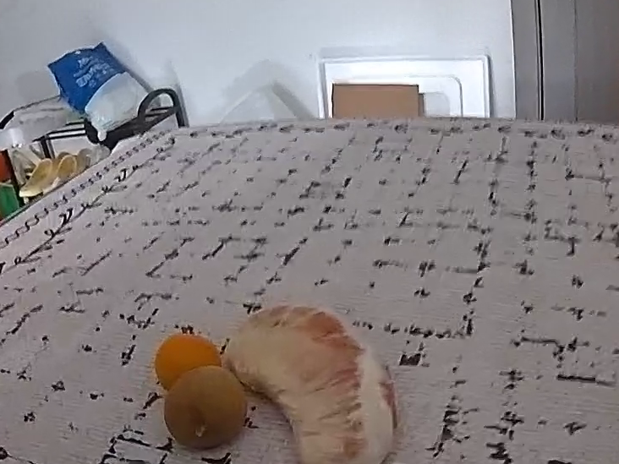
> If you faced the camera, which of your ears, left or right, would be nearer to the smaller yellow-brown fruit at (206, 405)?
right
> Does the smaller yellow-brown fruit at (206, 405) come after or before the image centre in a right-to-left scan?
after
